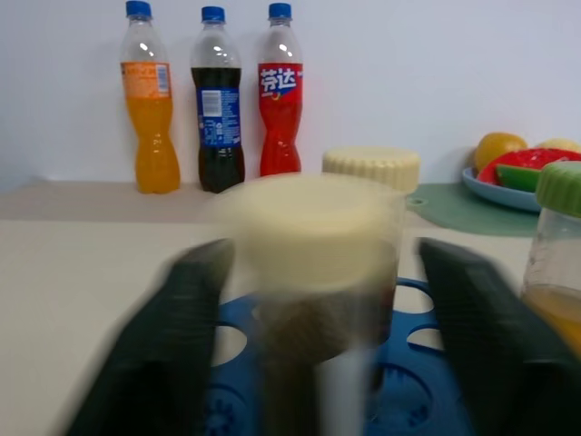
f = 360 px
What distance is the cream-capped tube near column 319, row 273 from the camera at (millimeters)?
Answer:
76 millimeters
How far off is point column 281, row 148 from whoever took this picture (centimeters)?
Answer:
51.9 centimeters
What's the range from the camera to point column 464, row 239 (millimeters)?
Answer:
366 millimeters
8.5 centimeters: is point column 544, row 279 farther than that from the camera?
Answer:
Yes
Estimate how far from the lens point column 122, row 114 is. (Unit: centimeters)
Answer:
54.0 centimeters
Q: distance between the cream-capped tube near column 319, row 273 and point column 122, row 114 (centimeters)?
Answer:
55.8 centimeters
